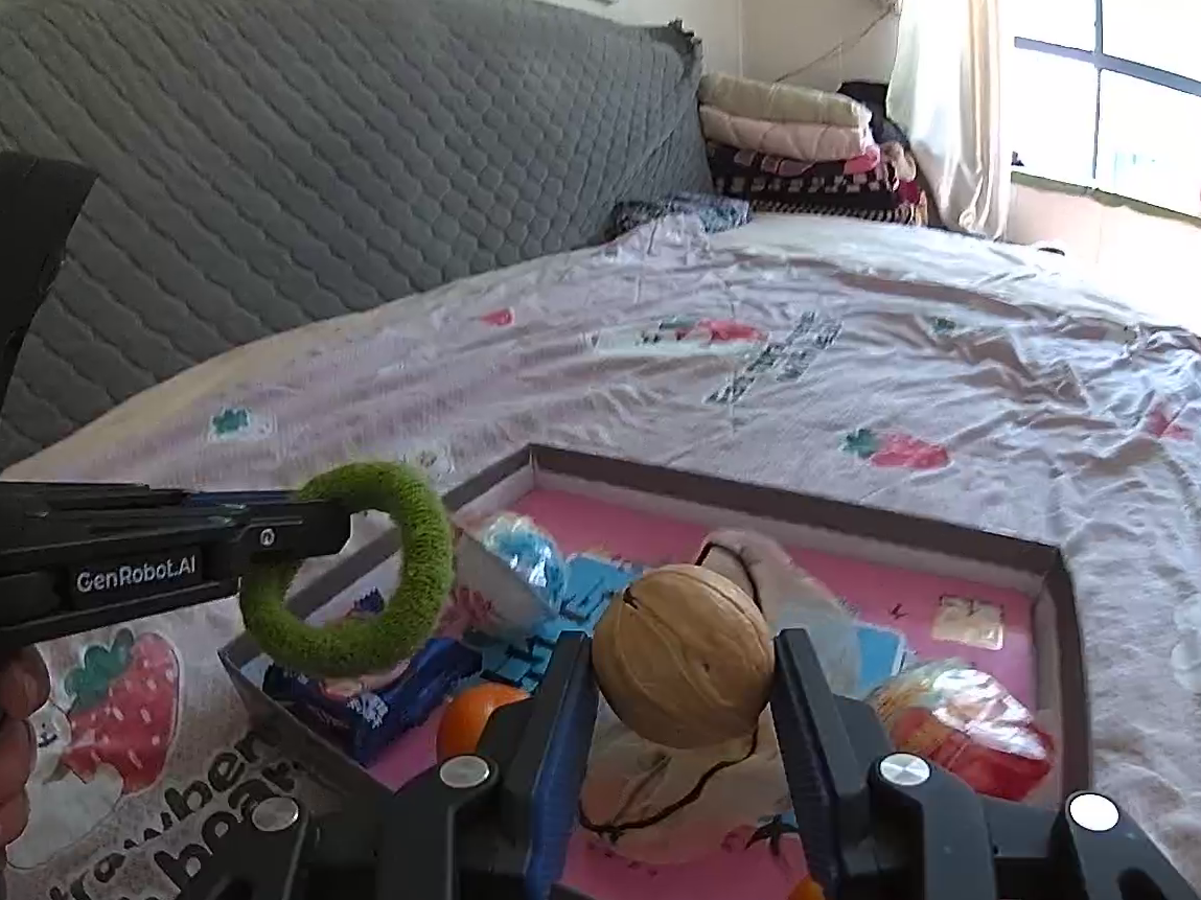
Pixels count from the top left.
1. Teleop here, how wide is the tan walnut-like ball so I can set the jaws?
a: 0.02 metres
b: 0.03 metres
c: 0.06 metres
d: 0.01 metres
b
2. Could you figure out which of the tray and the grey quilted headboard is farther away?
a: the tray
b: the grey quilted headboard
b
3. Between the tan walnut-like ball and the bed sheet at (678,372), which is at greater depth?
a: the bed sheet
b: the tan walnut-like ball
a
